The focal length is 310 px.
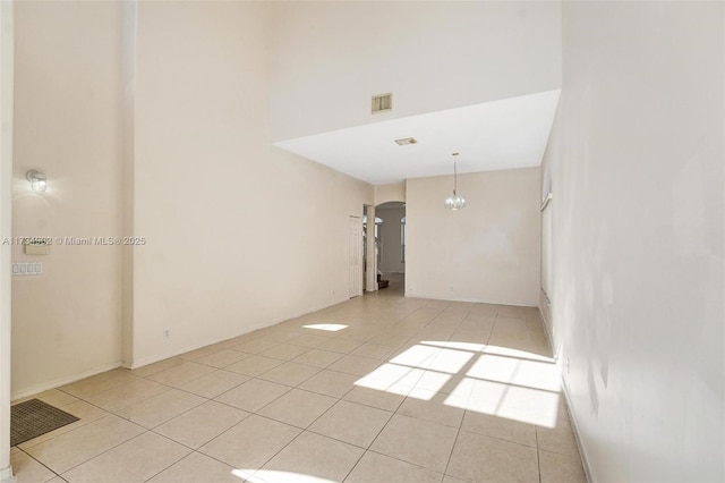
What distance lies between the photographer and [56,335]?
10.6ft

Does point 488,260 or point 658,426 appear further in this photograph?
point 488,260

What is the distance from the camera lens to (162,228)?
3.93 meters

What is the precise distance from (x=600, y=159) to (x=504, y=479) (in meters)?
2.07

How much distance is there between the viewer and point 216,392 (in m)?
3.08

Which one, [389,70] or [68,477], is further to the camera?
[389,70]

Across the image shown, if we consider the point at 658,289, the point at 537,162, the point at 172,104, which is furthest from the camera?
the point at 537,162

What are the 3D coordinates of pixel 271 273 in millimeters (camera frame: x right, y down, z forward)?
(-1668, 591, 5629)

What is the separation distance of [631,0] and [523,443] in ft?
9.05

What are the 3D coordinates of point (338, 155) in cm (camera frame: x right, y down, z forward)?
(-50, -176, 633)

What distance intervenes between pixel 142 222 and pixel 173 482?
292 cm

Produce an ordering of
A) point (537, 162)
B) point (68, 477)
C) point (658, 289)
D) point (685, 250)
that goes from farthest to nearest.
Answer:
point (537, 162), point (68, 477), point (658, 289), point (685, 250)

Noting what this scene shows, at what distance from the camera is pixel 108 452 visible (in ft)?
7.25

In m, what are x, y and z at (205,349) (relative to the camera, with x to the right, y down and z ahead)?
(-2.19, 1.51, 4.30)

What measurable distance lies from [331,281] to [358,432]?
4998 mm

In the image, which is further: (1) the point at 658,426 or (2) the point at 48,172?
(2) the point at 48,172

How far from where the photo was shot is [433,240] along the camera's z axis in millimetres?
8250

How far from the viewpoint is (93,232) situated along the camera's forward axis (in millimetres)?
3531

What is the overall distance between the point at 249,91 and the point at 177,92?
1333mm

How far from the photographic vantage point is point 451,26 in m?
4.12

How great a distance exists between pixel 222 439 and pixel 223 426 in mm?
170

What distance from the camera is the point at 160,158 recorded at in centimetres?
390

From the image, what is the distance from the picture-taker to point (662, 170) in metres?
1.07
